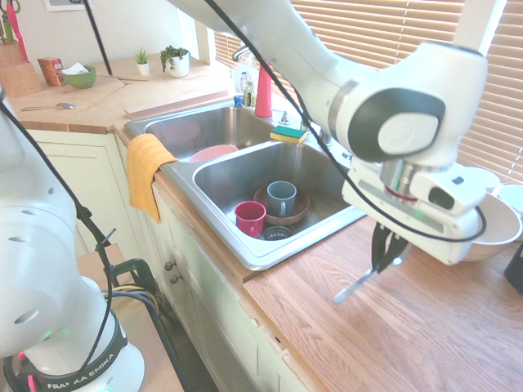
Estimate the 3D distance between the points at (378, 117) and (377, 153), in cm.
4.0
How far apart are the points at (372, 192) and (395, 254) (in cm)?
10.6
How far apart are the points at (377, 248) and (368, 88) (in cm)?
28.3
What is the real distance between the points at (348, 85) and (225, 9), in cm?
16.7
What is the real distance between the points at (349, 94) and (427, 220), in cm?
20.8
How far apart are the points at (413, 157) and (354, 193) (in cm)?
14.0
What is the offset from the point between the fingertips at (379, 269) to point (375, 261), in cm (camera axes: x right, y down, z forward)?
-1.1, -1.6, -1.3
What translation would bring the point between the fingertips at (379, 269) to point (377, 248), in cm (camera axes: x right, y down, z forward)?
-1.2, -4.0, -2.5
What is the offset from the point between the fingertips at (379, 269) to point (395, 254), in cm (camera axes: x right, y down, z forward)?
1.0, -3.4, -4.0
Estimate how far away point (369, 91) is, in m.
0.330
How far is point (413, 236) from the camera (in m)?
0.452
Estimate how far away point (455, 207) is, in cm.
37.7
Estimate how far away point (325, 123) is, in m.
0.395
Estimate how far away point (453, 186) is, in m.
0.392
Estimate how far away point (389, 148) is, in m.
0.344
